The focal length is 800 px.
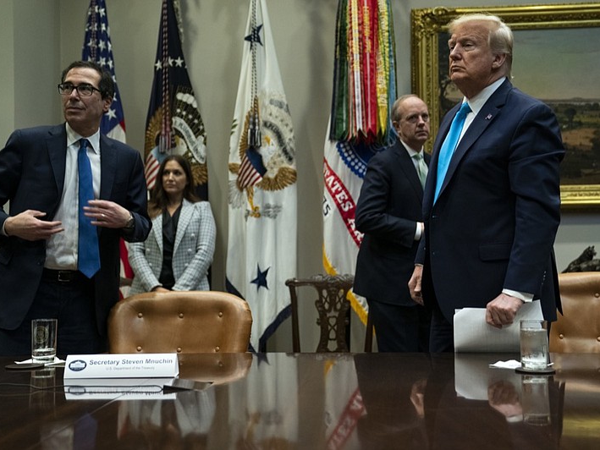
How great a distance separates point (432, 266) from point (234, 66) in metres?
3.39

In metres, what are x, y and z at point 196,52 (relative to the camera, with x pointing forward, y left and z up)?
(5.49, 0.71, 1.20)

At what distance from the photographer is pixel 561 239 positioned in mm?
5209

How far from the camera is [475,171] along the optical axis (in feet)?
7.70

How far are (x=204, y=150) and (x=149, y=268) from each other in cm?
97

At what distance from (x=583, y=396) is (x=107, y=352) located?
181cm

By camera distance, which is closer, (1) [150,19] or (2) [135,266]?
(2) [135,266]

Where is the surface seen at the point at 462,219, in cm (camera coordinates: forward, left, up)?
(237, -48, 2)

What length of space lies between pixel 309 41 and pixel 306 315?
1872 millimetres

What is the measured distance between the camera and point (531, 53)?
524 cm

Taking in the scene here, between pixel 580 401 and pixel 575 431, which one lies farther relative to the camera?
pixel 580 401

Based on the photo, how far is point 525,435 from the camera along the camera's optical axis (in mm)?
1036

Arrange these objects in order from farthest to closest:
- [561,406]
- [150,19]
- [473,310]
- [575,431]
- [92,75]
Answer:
[150,19], [92,75], [473,310], [561,406], [575,431]

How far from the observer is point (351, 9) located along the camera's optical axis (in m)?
4.92

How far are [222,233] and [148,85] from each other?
3.82 ft

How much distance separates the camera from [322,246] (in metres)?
5.44

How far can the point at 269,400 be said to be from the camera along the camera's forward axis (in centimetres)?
135

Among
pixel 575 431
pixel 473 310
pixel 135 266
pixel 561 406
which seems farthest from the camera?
pixel 135 266

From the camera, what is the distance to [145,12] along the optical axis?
553 cm

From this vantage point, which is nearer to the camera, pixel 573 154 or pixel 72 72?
pixel 72 72

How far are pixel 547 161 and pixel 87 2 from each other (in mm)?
4224

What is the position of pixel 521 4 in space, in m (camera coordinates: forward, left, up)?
(5.28, -1.47, 1.46)

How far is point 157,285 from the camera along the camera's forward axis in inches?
174
